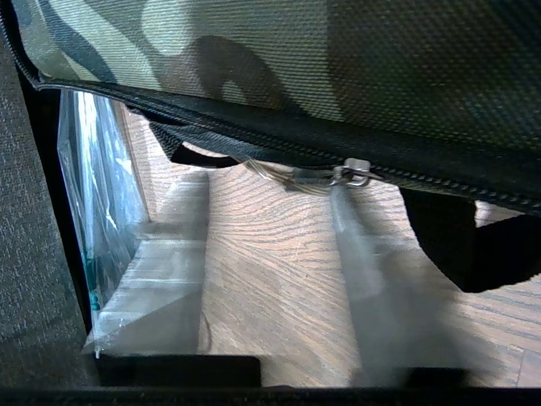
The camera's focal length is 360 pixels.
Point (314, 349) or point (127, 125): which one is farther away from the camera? Point (127, 125).
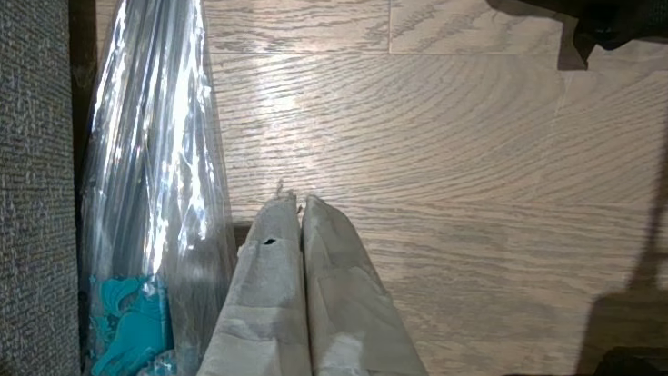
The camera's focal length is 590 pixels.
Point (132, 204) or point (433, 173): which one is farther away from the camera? Point (433, 173).
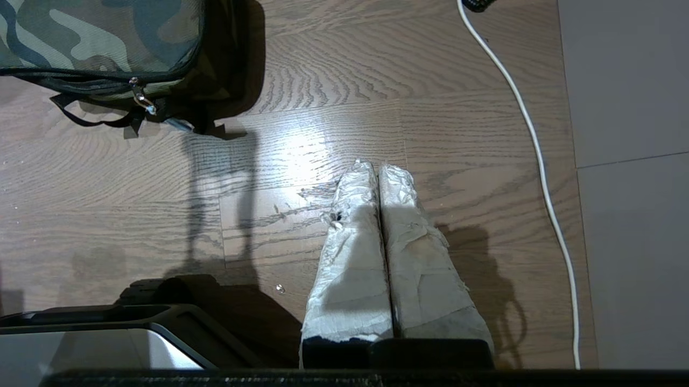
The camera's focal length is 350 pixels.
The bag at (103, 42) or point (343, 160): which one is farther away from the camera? Point (343, 160).
